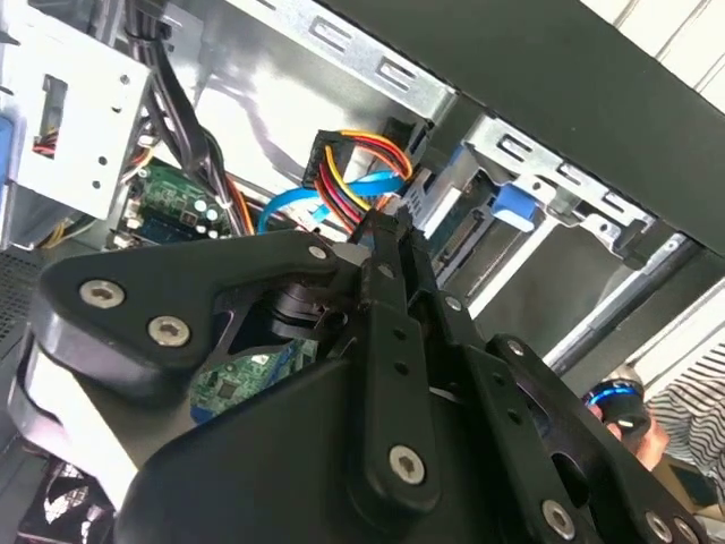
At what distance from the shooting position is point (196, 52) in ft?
0.752

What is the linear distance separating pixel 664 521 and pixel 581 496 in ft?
0.049

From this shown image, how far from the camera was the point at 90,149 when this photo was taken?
152 mm

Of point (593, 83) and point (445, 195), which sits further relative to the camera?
point (445, 195)

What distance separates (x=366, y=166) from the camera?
318 millimetres

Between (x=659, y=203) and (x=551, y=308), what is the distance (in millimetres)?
98

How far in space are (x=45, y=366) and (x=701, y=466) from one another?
0.955 m

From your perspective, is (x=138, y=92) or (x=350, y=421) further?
(x=138, y=92)

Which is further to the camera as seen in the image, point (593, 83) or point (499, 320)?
point (499, 320)

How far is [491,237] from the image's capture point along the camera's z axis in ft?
0.614

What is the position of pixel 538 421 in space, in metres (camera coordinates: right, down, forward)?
(0.041, 0.035, 0.103)

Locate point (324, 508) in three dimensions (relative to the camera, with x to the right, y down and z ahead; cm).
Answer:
(-0.5, 3.2, 6.0)

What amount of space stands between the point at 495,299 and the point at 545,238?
0.053 m

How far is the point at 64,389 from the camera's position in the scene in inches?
2.62

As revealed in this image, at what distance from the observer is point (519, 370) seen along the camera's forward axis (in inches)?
4.34

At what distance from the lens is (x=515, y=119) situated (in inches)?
5.50

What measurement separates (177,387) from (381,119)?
0.271 m

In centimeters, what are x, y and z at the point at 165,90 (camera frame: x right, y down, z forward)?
(-7.6, -7.1, 17.5)

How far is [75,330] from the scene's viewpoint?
6.3cm

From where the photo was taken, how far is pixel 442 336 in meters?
0.113

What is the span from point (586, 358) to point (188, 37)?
245mm

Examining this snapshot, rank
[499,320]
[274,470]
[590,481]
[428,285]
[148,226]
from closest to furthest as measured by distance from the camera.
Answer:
[274,470], [590,481], [428,285], [499,320], [148,226]

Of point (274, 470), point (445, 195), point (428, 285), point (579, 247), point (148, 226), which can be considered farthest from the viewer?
point (148, 226)
